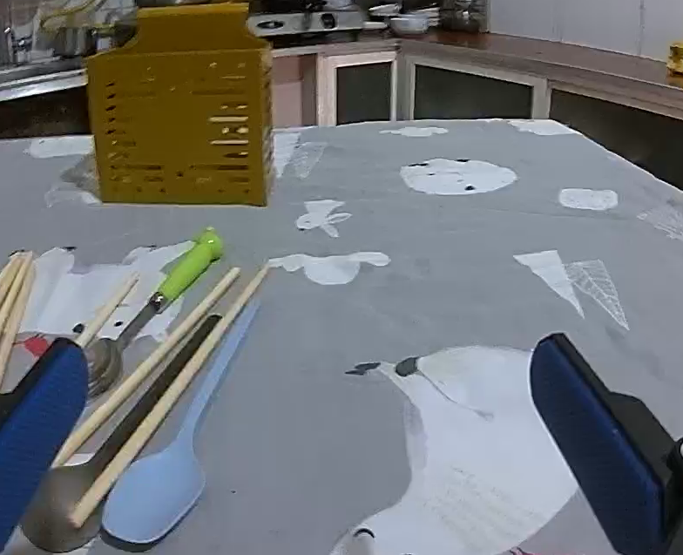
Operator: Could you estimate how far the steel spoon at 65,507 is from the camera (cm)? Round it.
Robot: 17 centimeters
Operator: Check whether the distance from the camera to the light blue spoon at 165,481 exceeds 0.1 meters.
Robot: yes
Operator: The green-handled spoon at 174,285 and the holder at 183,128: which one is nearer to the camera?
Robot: the green-handled spoon
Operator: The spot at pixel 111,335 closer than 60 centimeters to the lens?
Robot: yes
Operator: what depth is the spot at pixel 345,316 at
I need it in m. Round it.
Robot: 0.30 meters
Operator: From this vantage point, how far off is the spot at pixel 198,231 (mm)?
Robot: 393 millimeters
